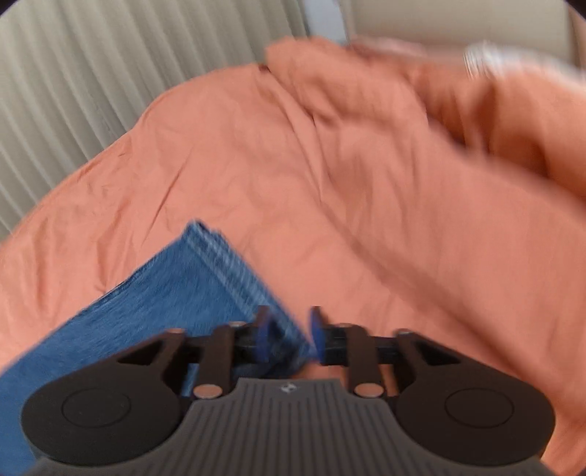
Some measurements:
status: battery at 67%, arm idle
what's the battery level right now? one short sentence The battery is at 67%.
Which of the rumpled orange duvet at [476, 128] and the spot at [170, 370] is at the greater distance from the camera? The rumpled orange duvet at [476, 128]
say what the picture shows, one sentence A black two-fingered gripper is over a dark blue piece of fabric lying on rumpled peach-orange bedding, with a pale curtain-like backdrop behind.
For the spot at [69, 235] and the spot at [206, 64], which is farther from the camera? The spot at [206, 64]
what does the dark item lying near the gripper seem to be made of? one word Fabric
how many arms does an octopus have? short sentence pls An octopus has eight arms.
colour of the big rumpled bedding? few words Peachy orange
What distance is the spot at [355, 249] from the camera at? 0.205 metres
